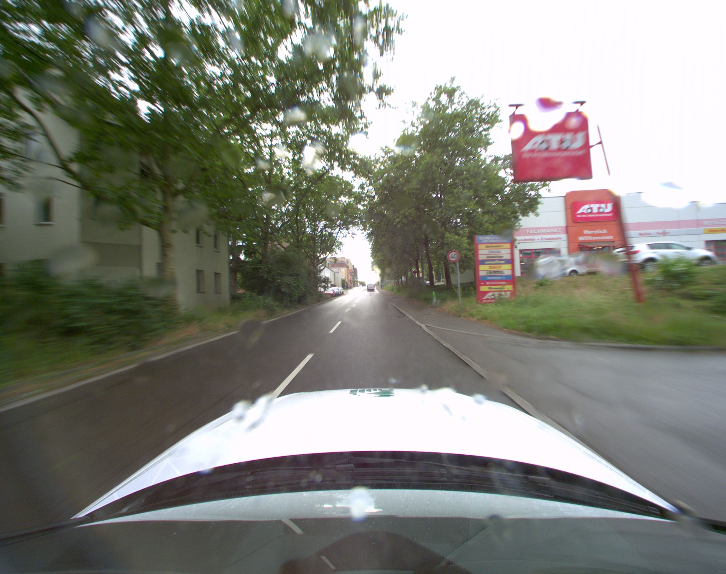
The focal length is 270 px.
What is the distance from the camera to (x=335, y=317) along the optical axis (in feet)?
45.7

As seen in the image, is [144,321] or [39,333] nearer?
[39,333]

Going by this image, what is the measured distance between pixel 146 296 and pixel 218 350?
2.13m

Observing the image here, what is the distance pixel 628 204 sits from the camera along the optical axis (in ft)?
85.2

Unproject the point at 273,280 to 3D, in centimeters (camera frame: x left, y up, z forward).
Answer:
(568, 28, 1633)

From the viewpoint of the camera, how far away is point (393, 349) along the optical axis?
21.6ft

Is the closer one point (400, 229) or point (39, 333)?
point (39, 333)

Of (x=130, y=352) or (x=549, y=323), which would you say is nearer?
(x=130, y=352)

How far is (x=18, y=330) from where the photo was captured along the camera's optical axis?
500cm

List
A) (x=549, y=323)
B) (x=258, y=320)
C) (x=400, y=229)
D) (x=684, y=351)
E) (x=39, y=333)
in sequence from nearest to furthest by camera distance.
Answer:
(x=39, y=333) < (x=684, y=351) < (x=549, y=323) < (x=258, y=320) < (x=400, y=229)

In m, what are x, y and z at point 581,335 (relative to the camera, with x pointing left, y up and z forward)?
(-5.29, -1.23, 6.74)

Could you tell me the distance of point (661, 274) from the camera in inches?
431

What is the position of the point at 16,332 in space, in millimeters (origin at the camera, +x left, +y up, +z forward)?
(6316, -831, 4880)

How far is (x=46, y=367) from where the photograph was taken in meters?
4.47

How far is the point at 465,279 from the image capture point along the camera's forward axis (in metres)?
38.1

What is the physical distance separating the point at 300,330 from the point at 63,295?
585cm

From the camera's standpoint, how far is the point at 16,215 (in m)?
12.4

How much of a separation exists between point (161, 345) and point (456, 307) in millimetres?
11315

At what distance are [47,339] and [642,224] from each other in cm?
3872

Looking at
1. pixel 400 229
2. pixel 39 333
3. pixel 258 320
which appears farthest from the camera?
pixel 400 229

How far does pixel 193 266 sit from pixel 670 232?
41.2 meters

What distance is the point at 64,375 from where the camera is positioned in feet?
15.1

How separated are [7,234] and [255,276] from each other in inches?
416
